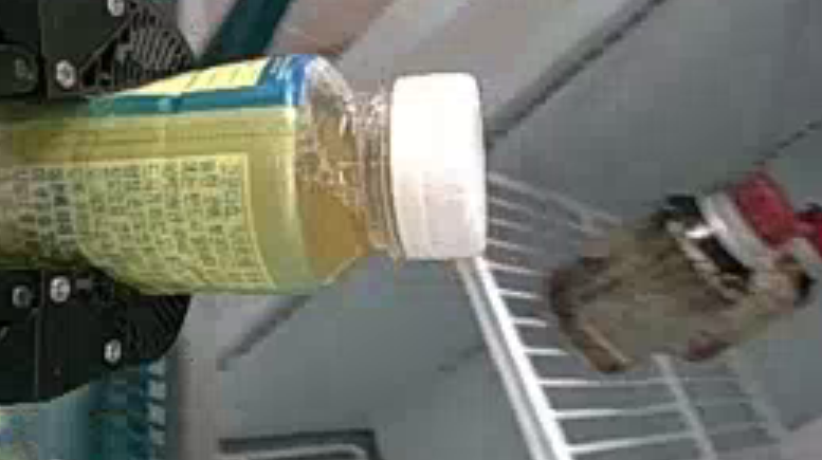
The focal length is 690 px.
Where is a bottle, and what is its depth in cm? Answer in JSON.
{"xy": [226, 179], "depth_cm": 14.0}
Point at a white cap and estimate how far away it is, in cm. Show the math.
Position in the image: (436, 141)
Edge pixels: (431, 77), (445, 258)
Apparent size = √((445 − 431)² + (258 − 77)²) = 182 px
True size ≈ 3.9 cm
Depth = focal length × true size / apparent size = 690 × 3.9 / 182 = 14.8 cm
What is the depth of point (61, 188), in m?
0.146
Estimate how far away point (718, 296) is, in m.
0.332
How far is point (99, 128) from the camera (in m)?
0.146
